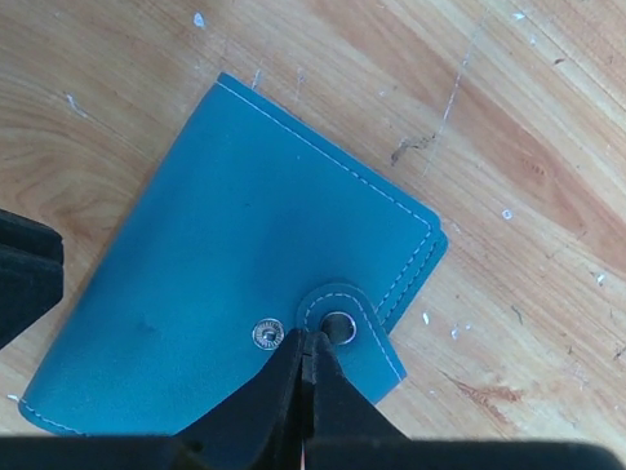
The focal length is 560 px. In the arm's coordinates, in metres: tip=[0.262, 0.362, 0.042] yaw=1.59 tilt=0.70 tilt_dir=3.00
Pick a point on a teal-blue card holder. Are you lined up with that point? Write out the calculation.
Teal-blue card holder: at (272, 233)
Spot straight below the gripper: (302, 327)
Offset right in the image ≈ -0.008 m
Offset up in the image ≈ 0.030 m
Image right, in the arm's axes = (cos(yaw), sin(yaw)) = (cos(1.59), sin(1.59)) = (-0.019, 1.000)
Image up, in the arm's axes = (-sin(yaw), cos(yaw)) = (-1.000, -0.019)
Move = offset right × image right + offset up × image up = -0.008 × (-0.019, 1.000) + 0.030 × (-1.000, -0.019) = (-0.030, -0.009) m
Target = tip + move = (0.262, 0.362) + (-0.030, -0.009) = (0.232, 0.353) m
Distance to move = √((-0.030)² + (-0.009)²) = 0.031 m
Lined up (within 0.02 m)? 0.031 ≥ 0.02, so no
